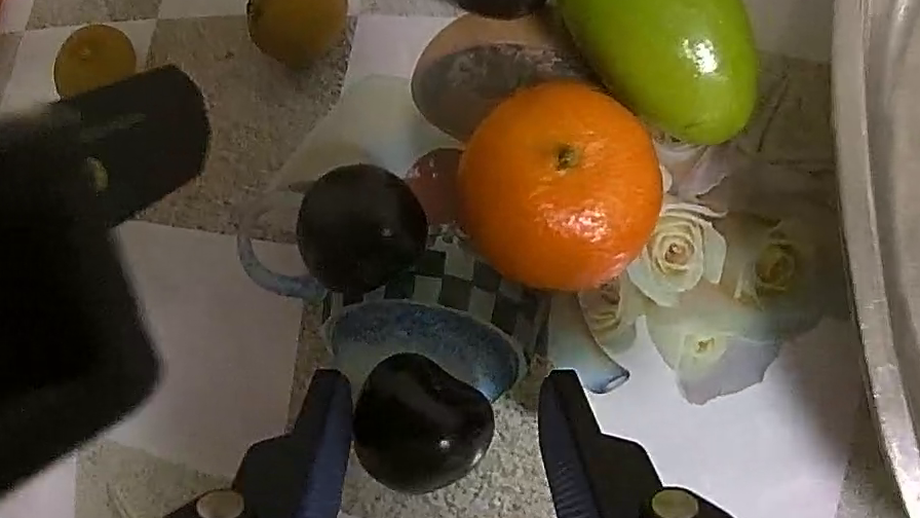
Looking from the camera, where would a wedge on the green mango stop it from drifting sideways into the dark plum, left or right?
[a] right
[b] left
b
Would a gripper nudging the green mango straight to the image's closest side edge push it left or right?
[a] left
[b] right
b
